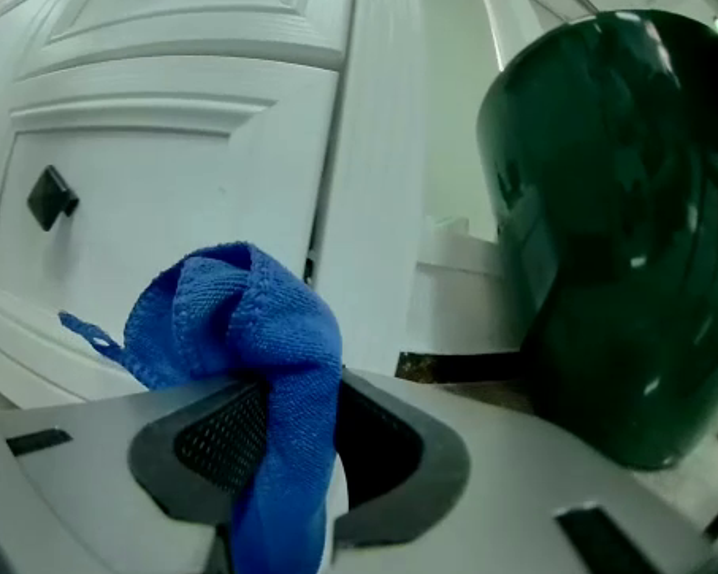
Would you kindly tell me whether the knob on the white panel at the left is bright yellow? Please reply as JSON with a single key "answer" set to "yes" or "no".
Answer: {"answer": "no"}
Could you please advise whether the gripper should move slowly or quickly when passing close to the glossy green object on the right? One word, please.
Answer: Slowly
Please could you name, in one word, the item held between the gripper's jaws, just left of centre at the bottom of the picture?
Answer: Cloth
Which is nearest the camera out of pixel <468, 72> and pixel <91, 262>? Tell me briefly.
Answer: Pixel <91, 262> is closer to the camera.
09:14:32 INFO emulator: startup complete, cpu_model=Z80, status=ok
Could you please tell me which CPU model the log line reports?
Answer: The CPU model is Z80.
